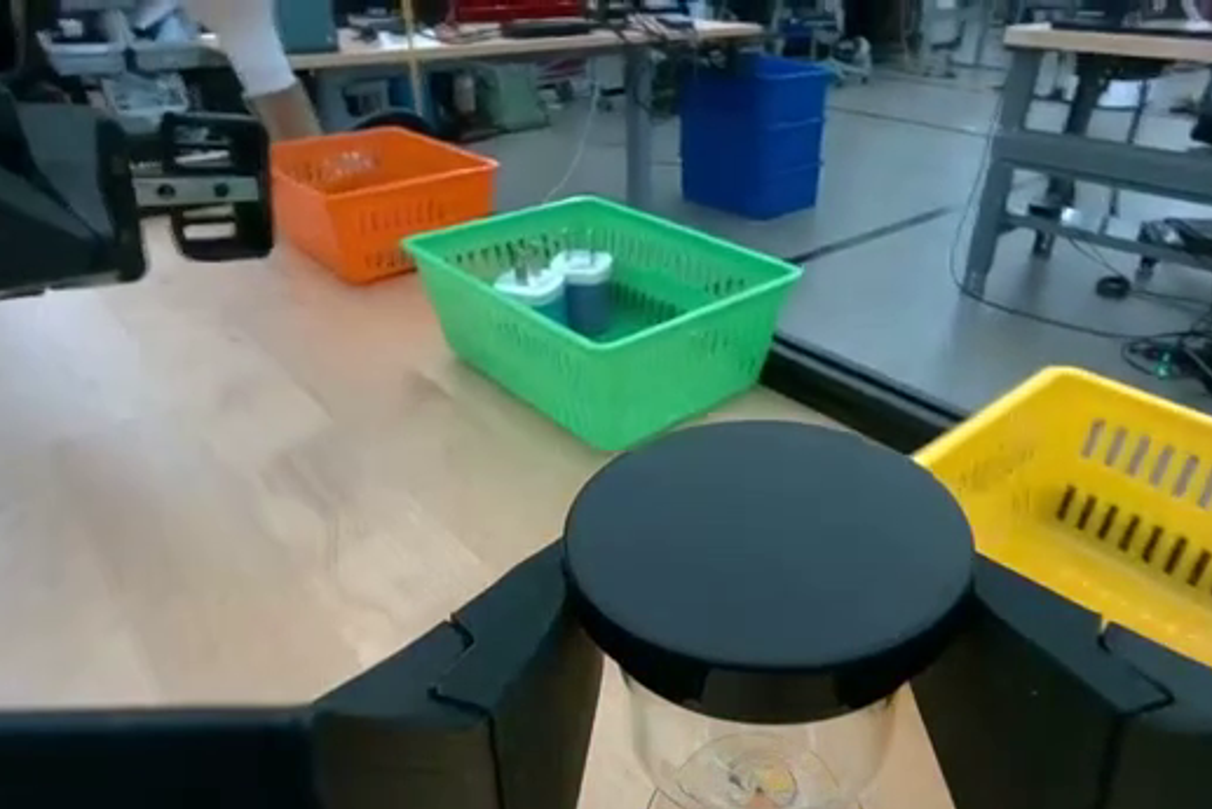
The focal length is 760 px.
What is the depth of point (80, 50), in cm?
179.1
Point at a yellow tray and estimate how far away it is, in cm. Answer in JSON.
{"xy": [1189, 526], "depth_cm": 23.3}
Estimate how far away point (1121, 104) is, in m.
3.257
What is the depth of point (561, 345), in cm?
28.9
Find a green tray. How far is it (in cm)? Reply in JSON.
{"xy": [627, 383], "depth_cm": 29.0}
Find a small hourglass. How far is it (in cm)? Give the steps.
Position in the image: (772, 542)
Endpoints: (587, 633), (948, 633)
Apparent span = 948 − 587 = 361 px
Real span ≈ 3.7 cm
Distance = focal length × real span / apparent span = 760 × 3.7 / 361 = 7.8 cm
